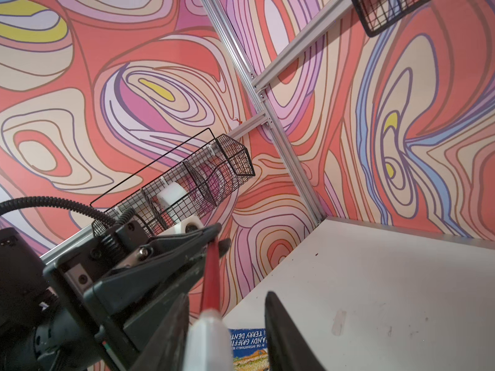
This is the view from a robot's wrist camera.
Gripper-to-book alignment offset, please. [inches] Return JSON. Use signs: + is right and down.
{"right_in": 2, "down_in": 14}
What's the remaining forward stroke to the book? [inches] Return JSON.
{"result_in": 7}
